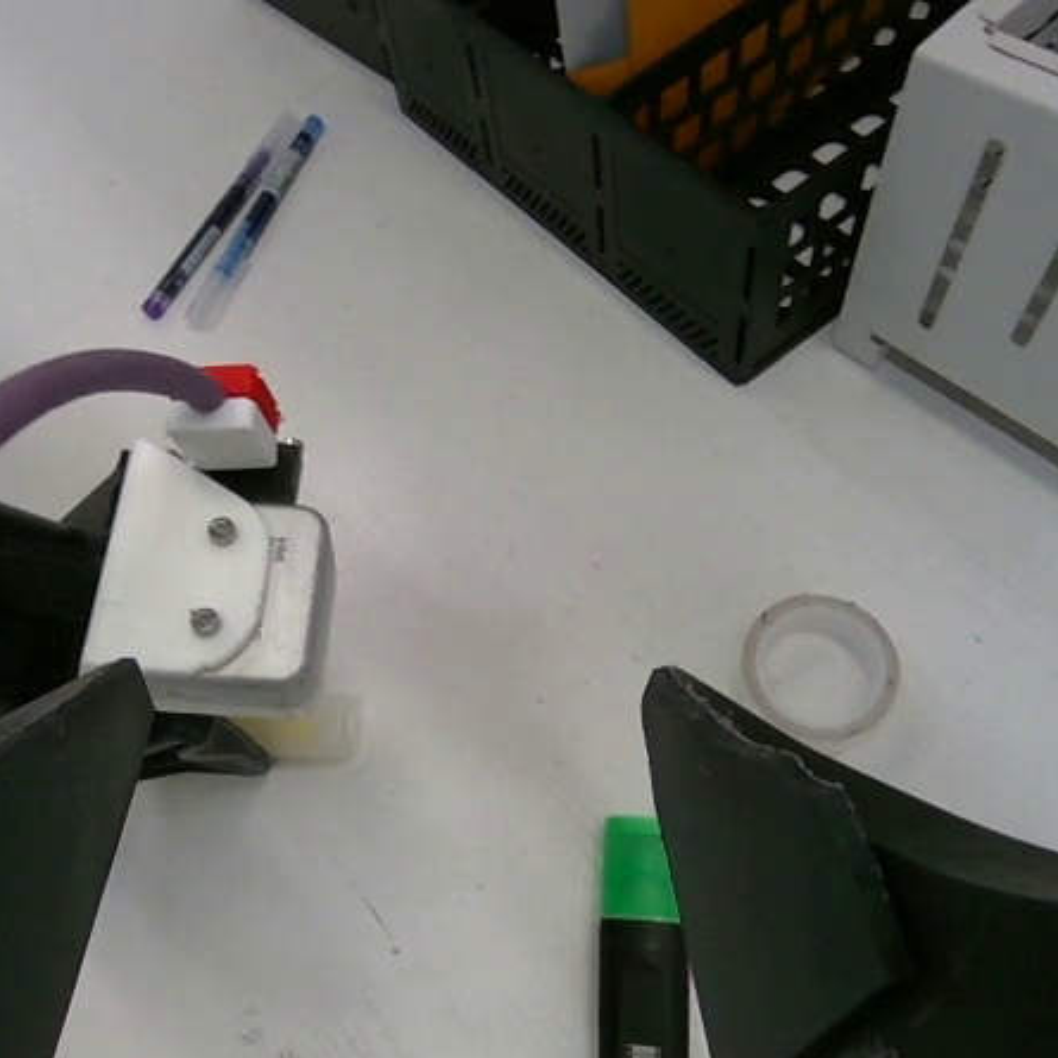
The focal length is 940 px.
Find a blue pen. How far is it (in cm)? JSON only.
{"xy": [234, 260], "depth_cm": 46.1}
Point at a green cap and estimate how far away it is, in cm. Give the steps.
Position in the image: (635, 873)
Edges: (640, 816), (640, 918)
Size in the image = 918 − 816 = 102 px
Actual size ≈ 3.2 cm
Depth = focal length × actual size / size in the image = 940 × 3.2 / 102 = 29.5 cm
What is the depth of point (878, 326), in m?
0.347
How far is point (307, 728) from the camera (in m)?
0.340
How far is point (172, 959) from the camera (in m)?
0.323
